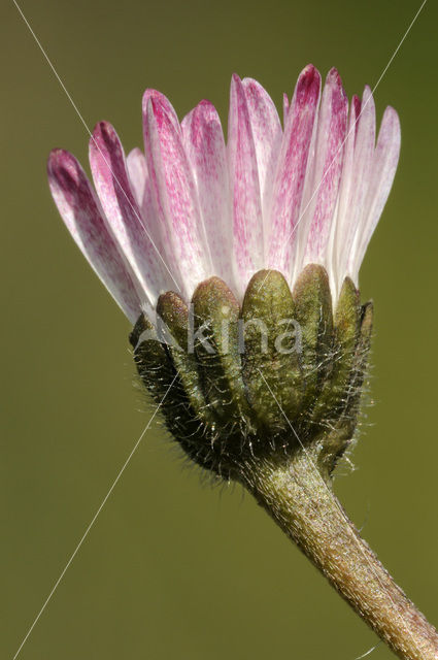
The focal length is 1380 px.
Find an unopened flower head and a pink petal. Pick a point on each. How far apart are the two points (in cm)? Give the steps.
Unopened flower head: at (240, 257), depth ≈ 4.2 cm
Pink petal: at (244, 186), depth ≈ 4.2 cm
Difference across the image ≈ 0.2 cm
Depth difference = 4.2 - 4.2 = 0.0 cm
Distance = √(difference across the image² + depth difference²) = √(0.2² + 0.0²) = 0.2 cm
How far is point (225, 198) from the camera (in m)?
0.04
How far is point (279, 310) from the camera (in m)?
0.04
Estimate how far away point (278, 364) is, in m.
0.04
